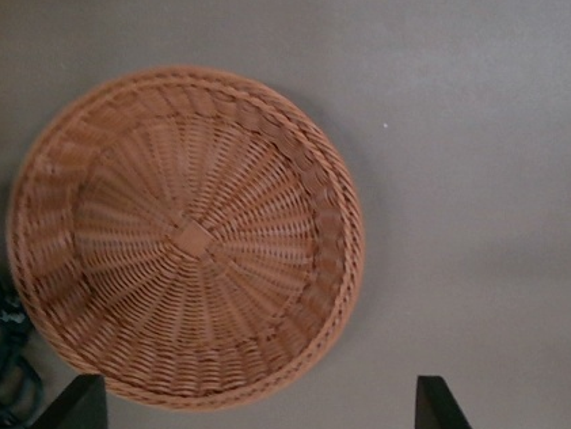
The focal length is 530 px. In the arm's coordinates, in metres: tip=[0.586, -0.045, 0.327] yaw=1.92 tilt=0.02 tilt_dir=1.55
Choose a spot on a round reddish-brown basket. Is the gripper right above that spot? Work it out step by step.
Round reddish-brown basket: pixel (187, 232)
Where the gripper would land: (281, 213)
Offset right in the picture ≈ -0.084 m
Offset up in the picture ≈ -0.017 m
Picture right, in the arm's axes = (cos(yaw), sin(yaw)) = (cos(1.92), sin(1.92)) = (-0.342, 0.940)
Picture up, in the arm's axes = (-sin(yaw), cos(yaw)) = (-0.940, -0.342)
Move = offset right · picture right + offset up · picture up = -0.084 · (-0.342, 0.940) + (-0.017) · (-0.940, -0.342) = (0.045, -0.073) m
New position = tip + move = (0.586, -0.045) + (0.045, -0.073) = (0.631, -0.118) m
Length of the move = √(0.045² + (-0.073)²) = 0.086 m
Lined up (within 0.02 m)? 0.086 ≥ 0.02, so no
